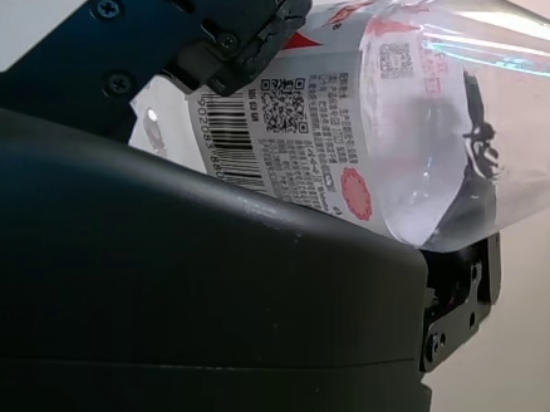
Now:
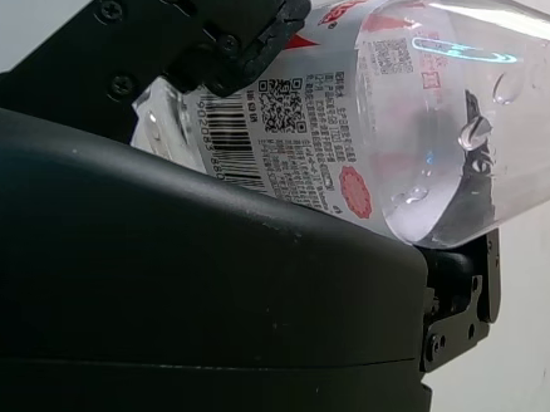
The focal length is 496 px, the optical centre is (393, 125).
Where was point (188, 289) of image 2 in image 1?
on the gripper
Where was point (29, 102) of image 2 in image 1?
on the gripper
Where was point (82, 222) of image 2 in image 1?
on the gripper
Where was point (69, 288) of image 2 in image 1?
on the gripper
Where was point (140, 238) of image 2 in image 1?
on the gripper
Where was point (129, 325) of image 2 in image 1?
on the gripper
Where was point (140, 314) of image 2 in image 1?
on the gripper
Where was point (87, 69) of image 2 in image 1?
on the gripper
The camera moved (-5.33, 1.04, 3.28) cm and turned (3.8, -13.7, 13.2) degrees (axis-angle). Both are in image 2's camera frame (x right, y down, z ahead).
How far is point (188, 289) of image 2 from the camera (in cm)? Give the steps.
Same point in image 1: it moves with the camera, so can't triangulate
Estimated depth ≈ 5.7 cm
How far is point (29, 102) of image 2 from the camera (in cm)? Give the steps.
Same point in image 1: it moves with the camera, so can't triangulate
Estimated depth ≈ 6.3 cm
